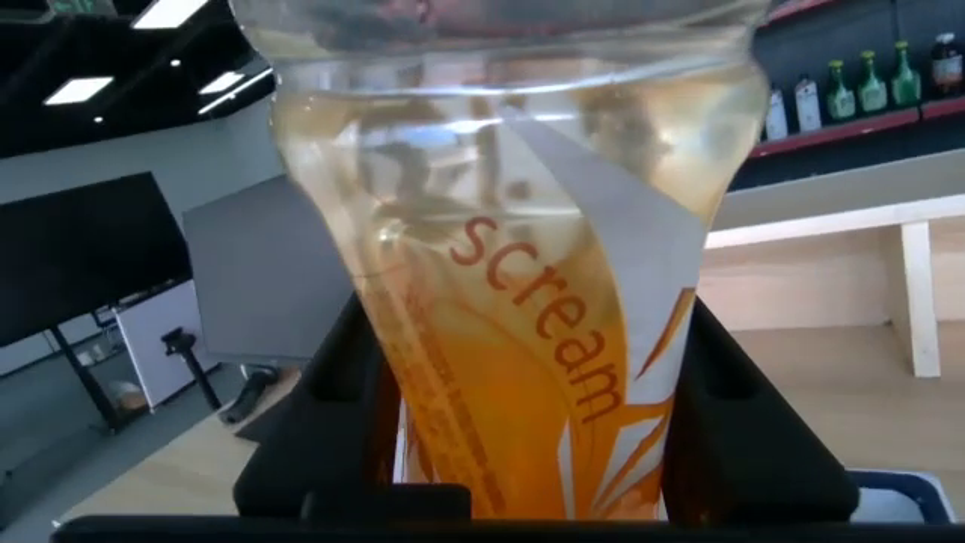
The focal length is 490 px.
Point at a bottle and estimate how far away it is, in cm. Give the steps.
Position in the image: (839, 92)
Edges: (840, 61), (840, 119)
Apparent span = 119 - 61 = 58 px
True span: about 21.1 cm
Depth = focal length * true span / apparent span = 490 * 21.1 / 58 = 178.3 cm
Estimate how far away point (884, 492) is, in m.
0.299
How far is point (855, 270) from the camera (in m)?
0.526
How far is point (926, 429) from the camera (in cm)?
39.5
